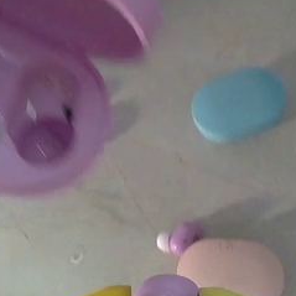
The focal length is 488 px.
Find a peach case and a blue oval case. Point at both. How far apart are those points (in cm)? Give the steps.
Peach case: pixel (232, 270), depth ≈ 26.9 cm
Blue oval case: pixel (238, 104), depth ≈ 30.4 cm
Gap across the image ≈ 9.4 cm
Depth gap = 30.4 - 26.9 = 3.5 cm
Straight-line distance = √(gap across the image² + depth gap²) = √(9.4² + 3.5²) = 10.0 cm
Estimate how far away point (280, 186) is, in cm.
30.7
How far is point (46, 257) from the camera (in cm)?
31.7
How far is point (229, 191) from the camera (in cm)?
31.1
